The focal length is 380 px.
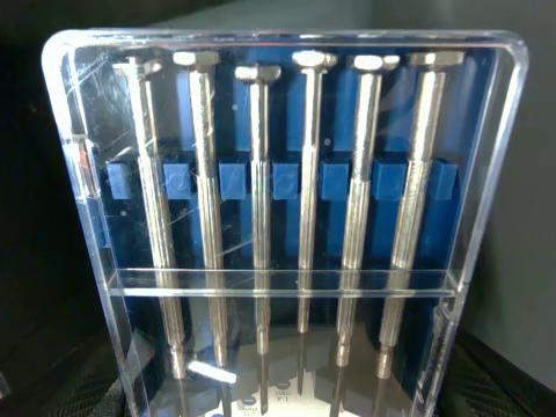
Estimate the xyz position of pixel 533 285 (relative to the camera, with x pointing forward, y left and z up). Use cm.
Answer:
(22.5, -15.3, -4.6)

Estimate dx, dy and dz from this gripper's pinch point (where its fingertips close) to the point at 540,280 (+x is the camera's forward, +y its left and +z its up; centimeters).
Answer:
(12.9, -15.8, -0.9)

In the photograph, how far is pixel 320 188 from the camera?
7.6cm

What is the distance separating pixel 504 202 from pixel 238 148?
0.628 ft

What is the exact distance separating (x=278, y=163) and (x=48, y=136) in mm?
167

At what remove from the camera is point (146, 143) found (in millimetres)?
73

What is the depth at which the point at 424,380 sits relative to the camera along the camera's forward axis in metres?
0.080

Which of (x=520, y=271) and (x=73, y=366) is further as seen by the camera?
(x=520, y=271)

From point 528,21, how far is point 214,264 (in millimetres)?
202

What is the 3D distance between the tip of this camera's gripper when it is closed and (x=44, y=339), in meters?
0.142

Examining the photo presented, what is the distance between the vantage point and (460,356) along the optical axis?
7.3 centimetres

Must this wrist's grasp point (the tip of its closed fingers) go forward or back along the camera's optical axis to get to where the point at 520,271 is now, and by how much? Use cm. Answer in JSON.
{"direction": "forward", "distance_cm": 12.7}

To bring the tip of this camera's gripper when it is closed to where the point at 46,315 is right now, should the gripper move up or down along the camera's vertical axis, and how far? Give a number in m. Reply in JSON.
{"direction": "down", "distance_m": 0.019}

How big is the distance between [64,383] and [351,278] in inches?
2.23

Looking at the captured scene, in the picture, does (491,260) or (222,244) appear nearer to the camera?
(222,244)

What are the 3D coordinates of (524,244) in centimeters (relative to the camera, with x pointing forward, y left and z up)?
(21.7, -14.3, -2.1)

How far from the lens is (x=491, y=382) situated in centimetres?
6.4

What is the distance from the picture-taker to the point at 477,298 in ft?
0.744

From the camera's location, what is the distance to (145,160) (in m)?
0.074

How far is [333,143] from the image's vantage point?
0.074 m

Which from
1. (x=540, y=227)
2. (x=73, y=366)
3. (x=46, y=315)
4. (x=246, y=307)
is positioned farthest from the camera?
(x=540, y=227)

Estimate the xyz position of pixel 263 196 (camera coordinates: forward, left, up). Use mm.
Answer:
(76, 3, 2)

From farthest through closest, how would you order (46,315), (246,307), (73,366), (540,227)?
(540,227) > (46,315) > (246,307) > (73,366)

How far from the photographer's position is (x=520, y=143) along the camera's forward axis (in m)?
0.201

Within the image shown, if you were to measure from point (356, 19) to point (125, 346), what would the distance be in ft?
0.571

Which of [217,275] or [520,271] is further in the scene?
[520,271]

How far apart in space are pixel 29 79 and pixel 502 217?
259 millimetres
